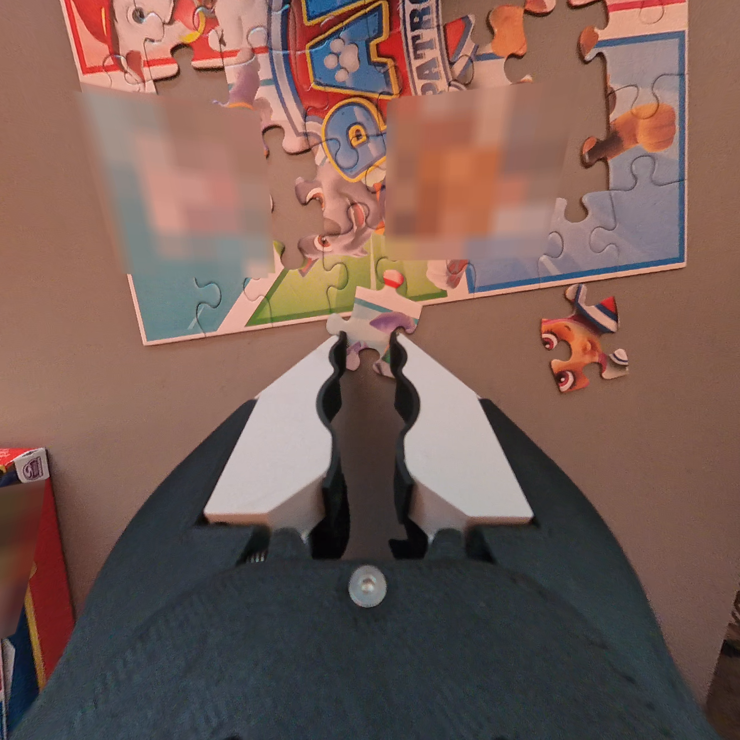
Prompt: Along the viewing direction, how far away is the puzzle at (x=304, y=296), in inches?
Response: Close to 6.0 inches.

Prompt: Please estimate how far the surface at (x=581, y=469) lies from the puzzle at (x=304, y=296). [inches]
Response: They're about 6.5 inches apart.

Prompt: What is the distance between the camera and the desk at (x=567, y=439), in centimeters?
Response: Estimated at 15.8 centimeters.

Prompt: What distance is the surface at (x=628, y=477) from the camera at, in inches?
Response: 6.3 inches.

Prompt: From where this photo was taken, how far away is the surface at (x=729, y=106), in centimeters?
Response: 13.5 centimeters or so.

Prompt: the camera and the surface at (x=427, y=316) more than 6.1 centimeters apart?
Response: yes

